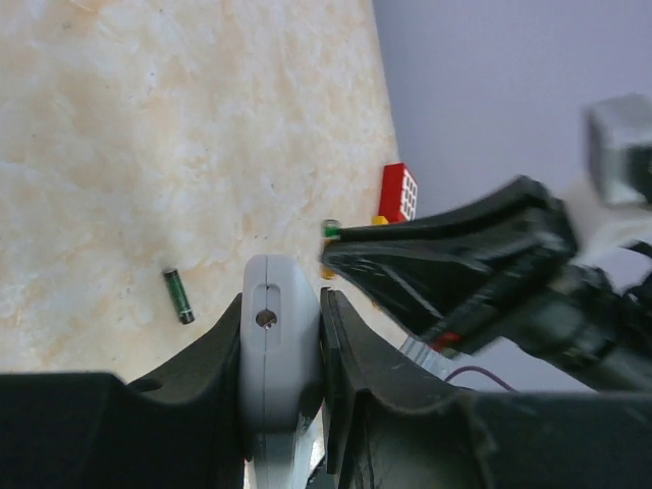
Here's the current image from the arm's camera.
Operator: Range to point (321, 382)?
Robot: 107 mm
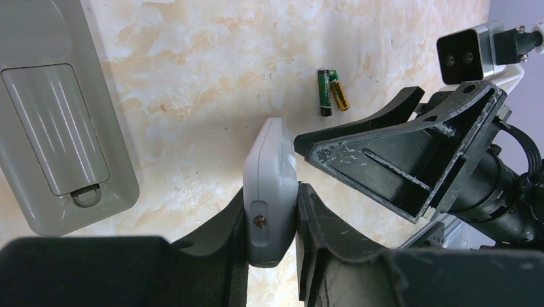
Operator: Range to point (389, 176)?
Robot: 186 mm
